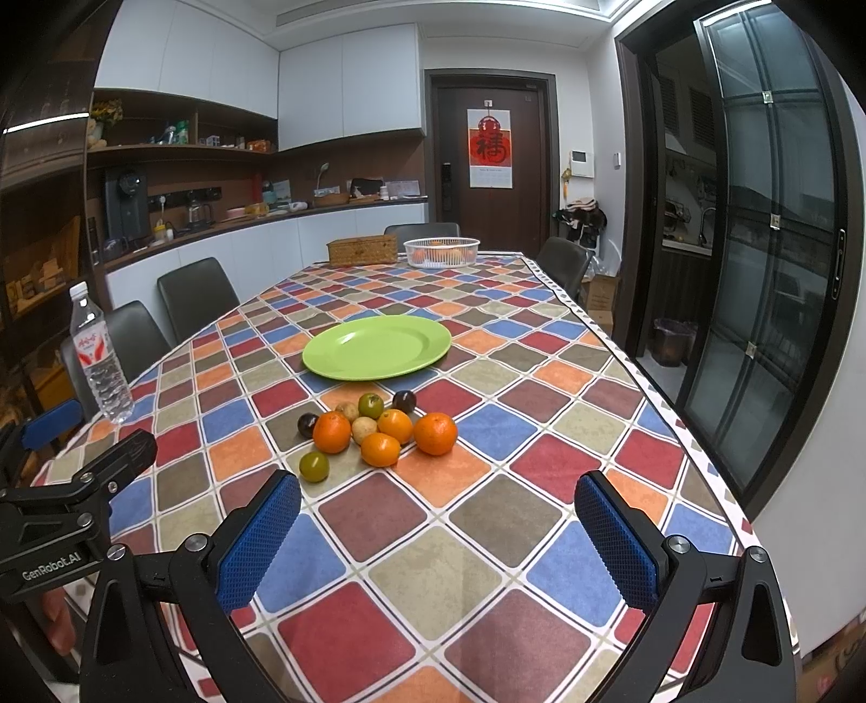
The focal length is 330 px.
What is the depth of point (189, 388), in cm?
42.0
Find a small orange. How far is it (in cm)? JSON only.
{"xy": [434, 430], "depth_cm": 28.6}
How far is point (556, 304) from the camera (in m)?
0.679
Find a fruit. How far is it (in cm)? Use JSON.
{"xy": [380, 450], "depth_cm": 27.5}
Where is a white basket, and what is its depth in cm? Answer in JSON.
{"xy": [437, 252], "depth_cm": 101.4}
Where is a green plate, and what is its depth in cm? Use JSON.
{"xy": [377, 347], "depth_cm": 49.7}
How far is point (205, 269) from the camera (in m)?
1.096
